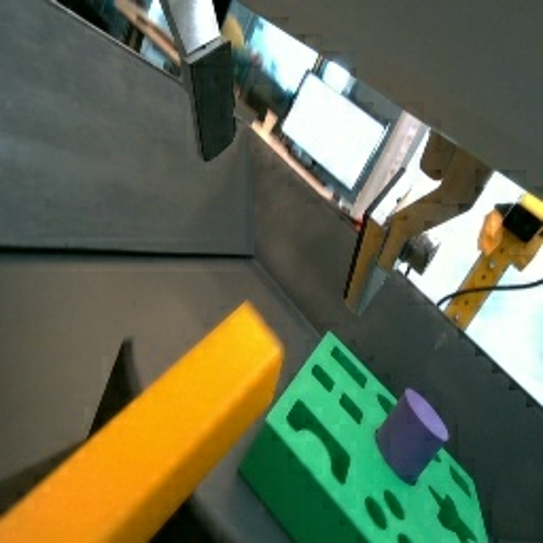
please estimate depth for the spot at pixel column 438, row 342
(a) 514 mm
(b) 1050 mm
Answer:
(a) 514 mm
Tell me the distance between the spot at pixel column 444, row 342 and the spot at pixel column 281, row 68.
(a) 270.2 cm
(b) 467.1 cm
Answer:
(a) 270.2 cm
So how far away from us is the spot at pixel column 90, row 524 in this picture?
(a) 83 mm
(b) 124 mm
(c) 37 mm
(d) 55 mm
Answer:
(b) 124 mm
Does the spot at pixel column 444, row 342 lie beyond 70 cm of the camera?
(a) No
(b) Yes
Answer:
(a) No
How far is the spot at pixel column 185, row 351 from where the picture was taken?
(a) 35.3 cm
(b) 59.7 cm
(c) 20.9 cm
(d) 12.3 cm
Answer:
(a) 35.3 cm
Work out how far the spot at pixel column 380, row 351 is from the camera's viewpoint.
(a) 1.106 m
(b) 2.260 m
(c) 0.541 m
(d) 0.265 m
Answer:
(c) 0.541 m
